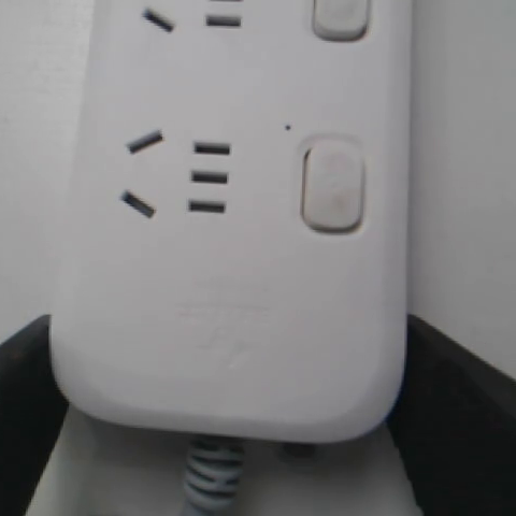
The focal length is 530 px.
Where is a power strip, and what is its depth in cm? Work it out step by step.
Pixel: (230, 303)
Endpoints: (67, 216), (405, 221)
Size in pixels = √((405 - 67)² + (221 - 216)²) = 338 px
Physical size ≈ 6.8 cm
Depth = focal length × physical size / size in pixels = 530 × 6.8 / 338 = 10.7 cm
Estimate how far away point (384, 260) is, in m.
0.103
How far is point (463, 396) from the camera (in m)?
0.089
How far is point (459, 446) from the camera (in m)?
0.091
